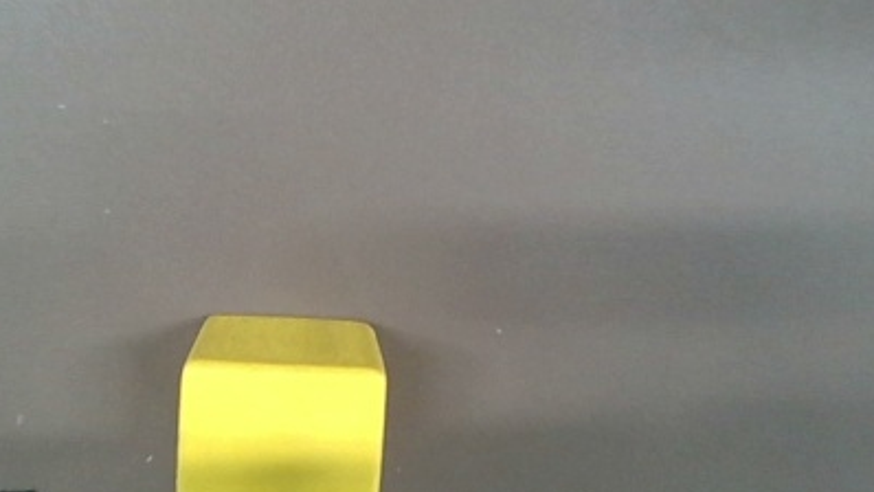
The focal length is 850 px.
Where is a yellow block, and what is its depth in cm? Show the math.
Position in the image: (277, 440)
Endpoints: (179, 434), (385, 441)
Size in pixels = sqrt((385 - 179)^2 + (441 - 434)^2) = 206 px
Real size ≈ 5.0 cm
Depth = focal length * real size / size in pixels = 850 * 5.0 / 206 = 20.6 cm
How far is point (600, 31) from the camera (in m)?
0.241
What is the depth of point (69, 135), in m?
0.238
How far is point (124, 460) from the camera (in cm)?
25.3
